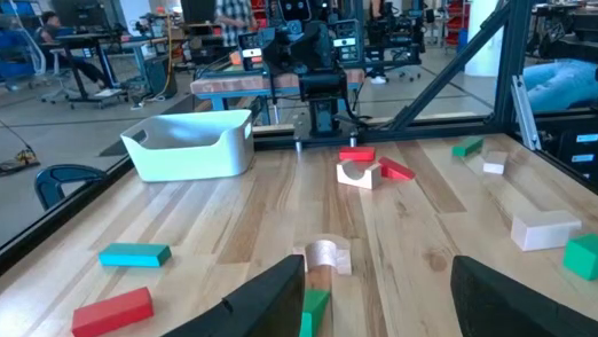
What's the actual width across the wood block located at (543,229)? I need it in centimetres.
3.8 cm.
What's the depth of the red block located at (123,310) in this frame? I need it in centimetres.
32.8 cm.
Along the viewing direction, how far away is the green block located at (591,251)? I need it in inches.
13.5 in.
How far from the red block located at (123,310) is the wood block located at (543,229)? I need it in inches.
16.4 in.
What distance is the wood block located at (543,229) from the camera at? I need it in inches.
15.3 in.
